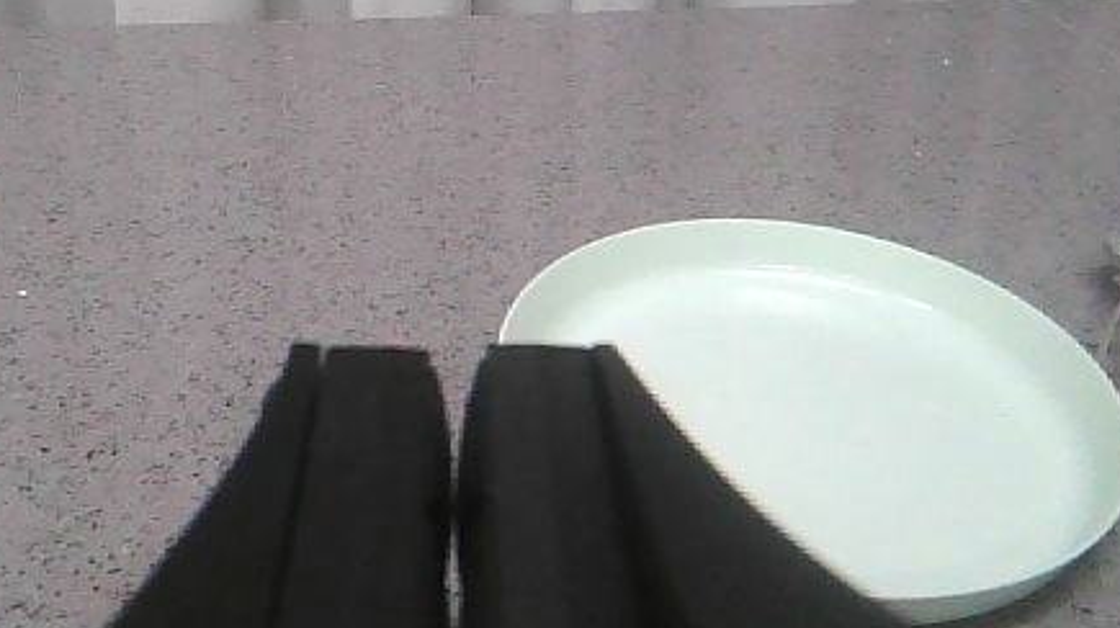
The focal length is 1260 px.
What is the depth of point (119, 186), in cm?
53.6
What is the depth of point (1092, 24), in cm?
72.5
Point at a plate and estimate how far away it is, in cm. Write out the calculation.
Pixel: (889, 402)
Endpoints: (634, 230), (1087, 547)
Span in pixels = √((1087 - 634)² + (547 - 230)²) = 553 px
True span ≈ 18.0 cm
Depth = focal length · true span / span in pixels = 1260 · 18.0 / 553 = 41.0 cm
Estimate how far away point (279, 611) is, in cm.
7.8
